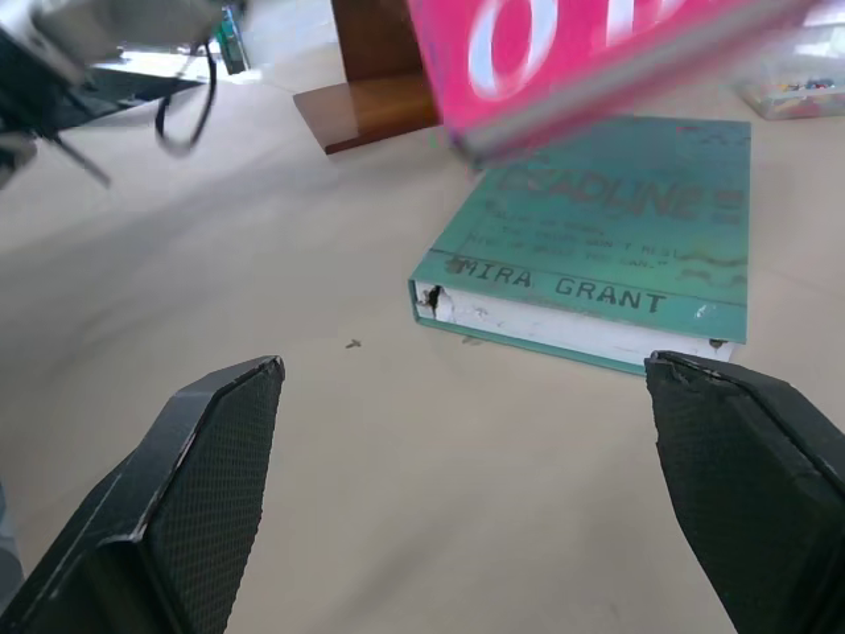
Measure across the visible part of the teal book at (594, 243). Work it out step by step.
Physical size ≈ 16.7 cm
Endpoints: (437, 239), (747, 247)
Size in pixels = sqrt((747 - 437)^2 + (247 - 239)^2) = 310 px
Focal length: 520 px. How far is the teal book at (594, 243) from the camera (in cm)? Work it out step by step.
Depth = focal length * physical size / size in pixels = 520 * 16.7 / 310 = 28.0 cm
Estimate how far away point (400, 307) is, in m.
0.316
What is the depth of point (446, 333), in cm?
29.5
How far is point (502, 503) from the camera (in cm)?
20.8
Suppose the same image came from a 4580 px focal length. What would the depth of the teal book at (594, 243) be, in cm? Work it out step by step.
Depth = focal length * physical size / size in pixels = 4580 * 16.7 / 310 = 246.7 cm
